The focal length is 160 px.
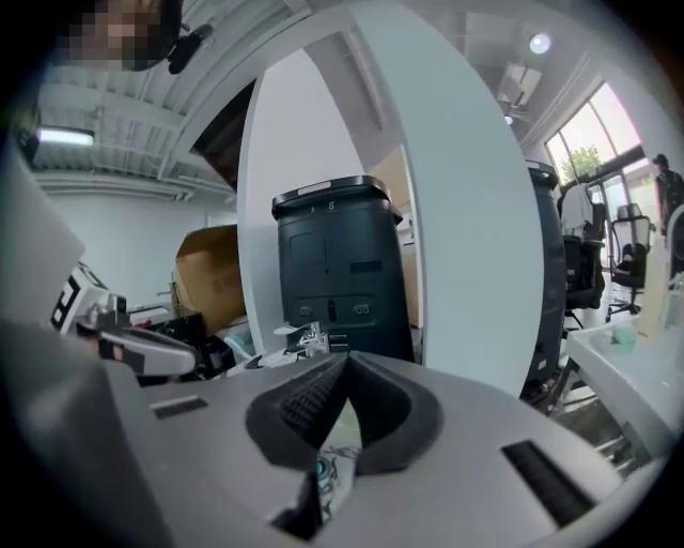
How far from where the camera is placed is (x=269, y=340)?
0.805 metres

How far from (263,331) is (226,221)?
11.324ft

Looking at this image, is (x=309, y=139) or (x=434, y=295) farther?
(x=309, y=139)

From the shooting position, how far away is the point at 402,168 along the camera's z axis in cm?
141.2

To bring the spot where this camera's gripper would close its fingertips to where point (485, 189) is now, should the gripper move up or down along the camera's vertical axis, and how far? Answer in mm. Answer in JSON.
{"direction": "up", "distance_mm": 181}

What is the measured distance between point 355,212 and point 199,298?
0.922m

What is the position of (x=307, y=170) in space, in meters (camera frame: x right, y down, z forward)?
(-0.330, -0.876, 1.230)

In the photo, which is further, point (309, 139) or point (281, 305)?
point (309, 139)

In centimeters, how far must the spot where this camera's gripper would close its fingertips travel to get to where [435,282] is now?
19.9

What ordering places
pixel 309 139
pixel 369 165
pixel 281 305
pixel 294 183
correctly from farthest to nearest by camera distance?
pixel 369 165, pixel 309 139, pixel 294 183, pixel 281 305

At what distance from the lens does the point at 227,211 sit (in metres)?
2.997

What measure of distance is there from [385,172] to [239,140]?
1805mm

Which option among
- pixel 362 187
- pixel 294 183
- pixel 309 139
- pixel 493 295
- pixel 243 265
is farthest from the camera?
pixel 309 139

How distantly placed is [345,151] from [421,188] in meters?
2.626

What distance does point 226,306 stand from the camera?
0.818 meters

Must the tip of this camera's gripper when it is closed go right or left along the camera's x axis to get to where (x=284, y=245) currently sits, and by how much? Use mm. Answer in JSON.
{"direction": "left", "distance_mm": 258}

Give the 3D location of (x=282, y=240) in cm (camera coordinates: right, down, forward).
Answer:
(-27.9, -14.5, 68.0)

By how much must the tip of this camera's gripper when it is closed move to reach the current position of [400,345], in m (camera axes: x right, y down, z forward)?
(0.227, 0.239, 0.497)

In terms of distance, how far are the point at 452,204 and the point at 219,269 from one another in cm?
111.9

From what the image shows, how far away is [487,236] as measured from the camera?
0.194 m

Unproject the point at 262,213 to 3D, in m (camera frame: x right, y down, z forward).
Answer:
(-0.468, -0.334, 0.818)

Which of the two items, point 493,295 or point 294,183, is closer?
point 493,295

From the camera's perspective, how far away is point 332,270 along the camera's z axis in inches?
23.92

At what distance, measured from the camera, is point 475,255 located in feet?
0.673

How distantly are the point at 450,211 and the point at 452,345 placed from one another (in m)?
0.217

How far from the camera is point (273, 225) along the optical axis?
35.11 inches

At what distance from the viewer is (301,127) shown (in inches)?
45.42
